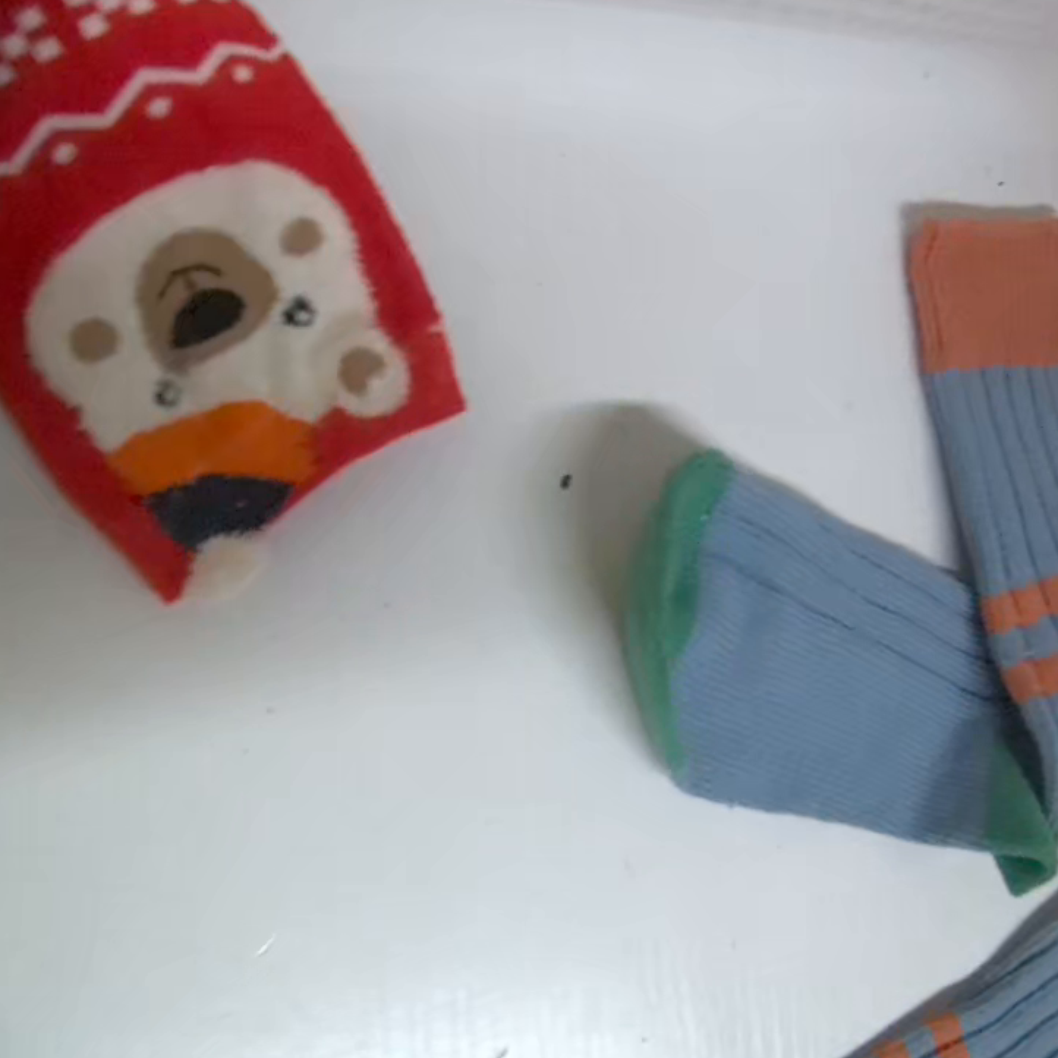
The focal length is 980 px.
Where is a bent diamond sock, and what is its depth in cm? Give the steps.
Pixel: (811, 667)
Edge pixels: (792, 813), (921, 560)
Size in the image = √((921 − 792)² + (813 − 560)²) = 284 px
Actual size ≈ 7.7 cm
Depth = focal length × actual size ÷ size in the image = 980 × 7.7 ÷ 284 = 26.6 cm
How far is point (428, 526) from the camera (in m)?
0.208
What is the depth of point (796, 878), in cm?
25.9
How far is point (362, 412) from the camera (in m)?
0.190
